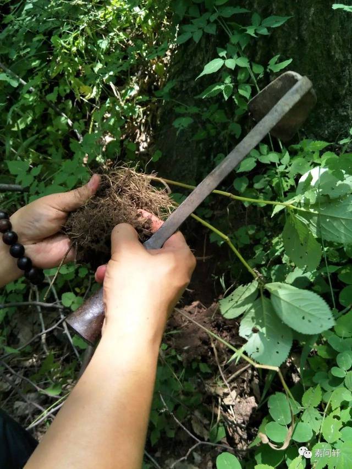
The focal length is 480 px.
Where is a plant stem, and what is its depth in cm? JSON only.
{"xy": [232, 196], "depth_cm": 56.9}
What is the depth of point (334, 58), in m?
0.635
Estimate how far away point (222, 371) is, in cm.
68.4
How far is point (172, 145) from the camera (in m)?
0.784
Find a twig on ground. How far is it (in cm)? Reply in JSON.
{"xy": [64, 323], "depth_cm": 77.9}
